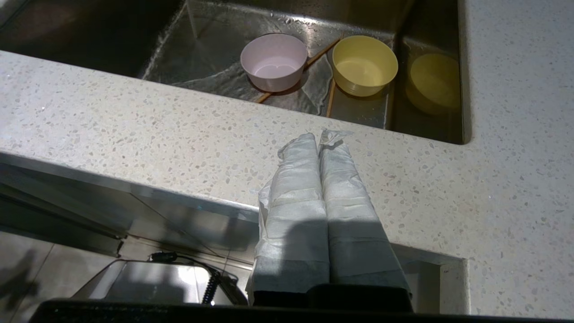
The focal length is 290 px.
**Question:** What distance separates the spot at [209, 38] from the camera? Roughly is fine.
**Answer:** around 0.59m

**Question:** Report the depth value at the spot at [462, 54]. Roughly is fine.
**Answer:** around 0.30m

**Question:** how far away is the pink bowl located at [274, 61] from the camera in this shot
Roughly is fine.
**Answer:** around 0.56m

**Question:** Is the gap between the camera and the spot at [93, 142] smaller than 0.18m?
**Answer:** no

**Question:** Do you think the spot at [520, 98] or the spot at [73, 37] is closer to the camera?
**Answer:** the spot at [520, 98]

